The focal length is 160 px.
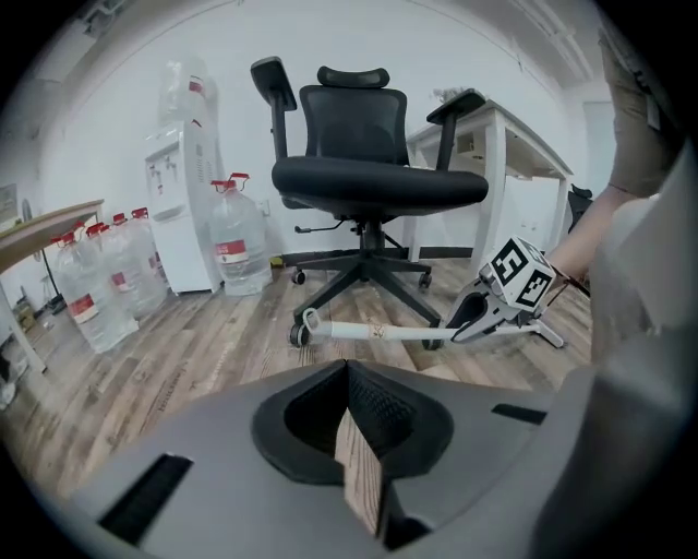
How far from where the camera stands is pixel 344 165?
0.254 m

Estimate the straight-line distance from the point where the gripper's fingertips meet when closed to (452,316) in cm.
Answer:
26.1

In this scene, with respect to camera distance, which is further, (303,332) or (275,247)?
(275,247)

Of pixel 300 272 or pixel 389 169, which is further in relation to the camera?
pixel 300 272

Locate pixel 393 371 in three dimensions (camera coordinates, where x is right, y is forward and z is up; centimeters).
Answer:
(2.8, 9.1, -5.6)

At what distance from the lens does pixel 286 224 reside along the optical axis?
0.903m

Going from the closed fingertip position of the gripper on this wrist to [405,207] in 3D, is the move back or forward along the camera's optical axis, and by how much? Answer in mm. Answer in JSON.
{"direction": "forward", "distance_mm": 187}

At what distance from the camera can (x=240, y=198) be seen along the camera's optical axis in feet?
2.023

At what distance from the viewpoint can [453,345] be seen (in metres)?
0.430

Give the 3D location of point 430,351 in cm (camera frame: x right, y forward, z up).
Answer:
(24.0, 42.2, -20.4)

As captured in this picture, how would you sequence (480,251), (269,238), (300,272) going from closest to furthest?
(480,251) < (300,272) < (269,238)

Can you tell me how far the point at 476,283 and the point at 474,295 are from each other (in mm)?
22

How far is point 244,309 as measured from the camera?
0.614 meters

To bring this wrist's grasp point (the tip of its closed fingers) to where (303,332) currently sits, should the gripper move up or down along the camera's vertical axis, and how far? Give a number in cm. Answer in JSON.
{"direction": "down", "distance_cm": 9.4}

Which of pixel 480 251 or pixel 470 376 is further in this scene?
pixel 480 251

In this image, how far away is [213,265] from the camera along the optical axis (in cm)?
71.0

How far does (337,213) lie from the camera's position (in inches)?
13.98

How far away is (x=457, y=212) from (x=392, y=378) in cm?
131.6

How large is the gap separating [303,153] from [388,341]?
96.8cm

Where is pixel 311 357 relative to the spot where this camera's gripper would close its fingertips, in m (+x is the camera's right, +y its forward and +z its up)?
(-0.105, 0.311, -0.159)

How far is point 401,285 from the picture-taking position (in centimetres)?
49.8

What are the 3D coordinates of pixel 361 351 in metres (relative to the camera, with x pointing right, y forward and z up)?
(0.041, 0.440, -0.199)

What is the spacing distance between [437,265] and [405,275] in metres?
0.325

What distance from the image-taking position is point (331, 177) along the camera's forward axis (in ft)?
0.831

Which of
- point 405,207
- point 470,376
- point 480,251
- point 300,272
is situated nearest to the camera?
point 405,207

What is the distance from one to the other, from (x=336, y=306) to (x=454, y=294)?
21.30 inches

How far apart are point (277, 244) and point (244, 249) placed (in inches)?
11.42
